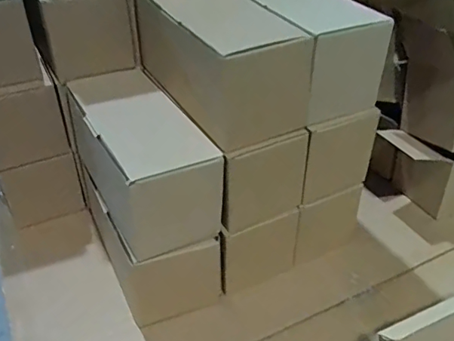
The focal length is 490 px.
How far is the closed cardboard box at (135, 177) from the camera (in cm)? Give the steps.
Opposite edges: (109, 73), (195, 243)
Physical span ≈ 20.7 cm
Span in pixels = √((195 - 109)² + (243 - 73)²) = 191 px
Distance from the camera = focal length · physical span / span in pixels = 490 · 20.7 / 191 = 53.1 cm
